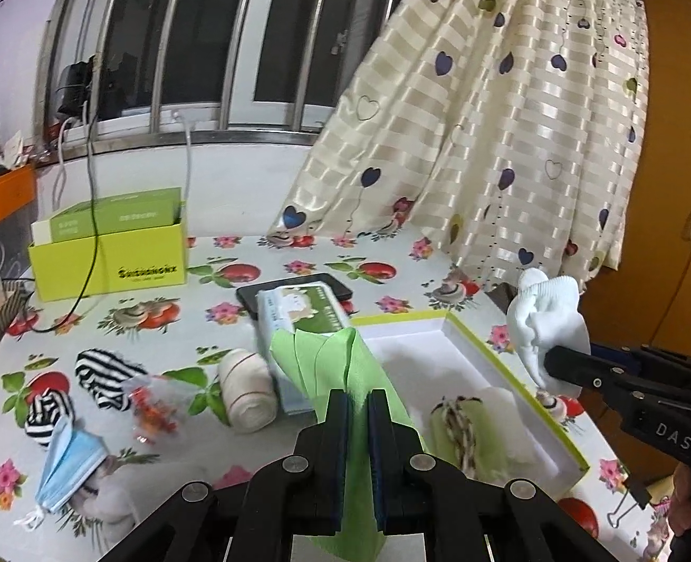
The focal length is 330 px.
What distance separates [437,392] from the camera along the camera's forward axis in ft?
1.08

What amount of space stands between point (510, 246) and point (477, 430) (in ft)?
2.34

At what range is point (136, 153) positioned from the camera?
0.49 metres

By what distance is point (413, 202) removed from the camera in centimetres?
67.7

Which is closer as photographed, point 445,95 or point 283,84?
point 445,95

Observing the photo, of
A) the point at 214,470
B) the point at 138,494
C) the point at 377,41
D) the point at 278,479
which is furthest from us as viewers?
the point at 377,41

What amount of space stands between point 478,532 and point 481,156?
2.402 ft

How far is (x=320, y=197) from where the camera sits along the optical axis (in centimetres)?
61.6

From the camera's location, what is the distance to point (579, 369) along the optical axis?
0.14 m

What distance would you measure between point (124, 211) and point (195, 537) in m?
0.45

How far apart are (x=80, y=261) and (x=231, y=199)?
0.32 m

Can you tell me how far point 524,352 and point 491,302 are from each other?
1.069 ft

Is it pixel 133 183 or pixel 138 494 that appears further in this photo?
pixel 133 183

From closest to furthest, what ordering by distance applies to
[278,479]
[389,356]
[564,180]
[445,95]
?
[278,479]
[389,356]
[445,95]
[564,180]

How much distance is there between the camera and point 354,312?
1.488ft

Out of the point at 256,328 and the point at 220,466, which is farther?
the point at 256,328

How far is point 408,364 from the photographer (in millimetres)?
365

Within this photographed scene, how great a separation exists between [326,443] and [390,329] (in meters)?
0.32

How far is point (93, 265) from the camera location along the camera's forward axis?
0.32 m

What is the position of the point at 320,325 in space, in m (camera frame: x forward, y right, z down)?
(0.302, -0.024, 0.041)

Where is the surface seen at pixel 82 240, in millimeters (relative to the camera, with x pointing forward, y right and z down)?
(345, -372, -71)

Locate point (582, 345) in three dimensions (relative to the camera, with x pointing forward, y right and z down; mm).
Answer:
(154, 142, 34)

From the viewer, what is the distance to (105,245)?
0.37 meters
